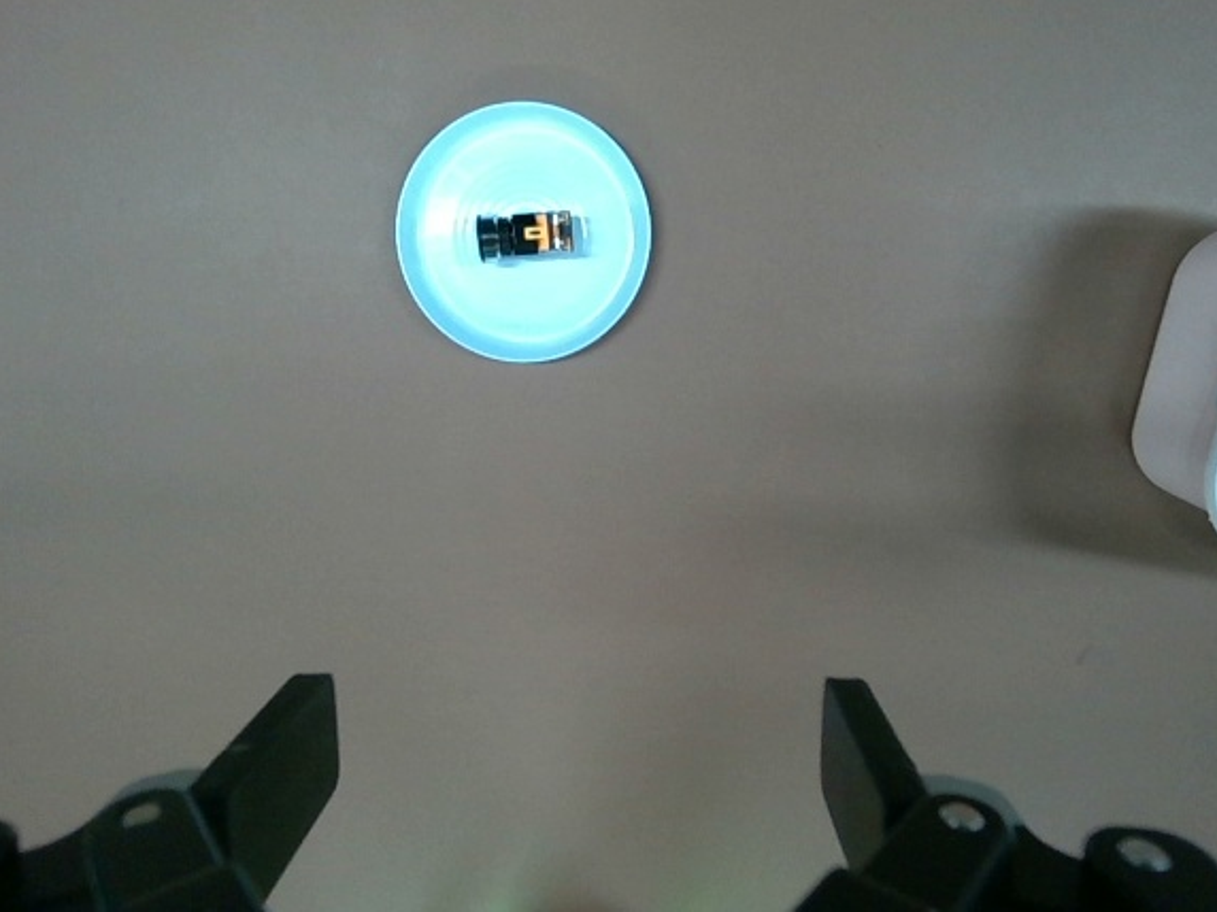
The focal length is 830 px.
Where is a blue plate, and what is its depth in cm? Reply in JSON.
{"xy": [509, 158], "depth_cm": 59.5}
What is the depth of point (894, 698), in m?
0.649
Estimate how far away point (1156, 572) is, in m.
0.626
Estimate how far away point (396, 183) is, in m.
0.609
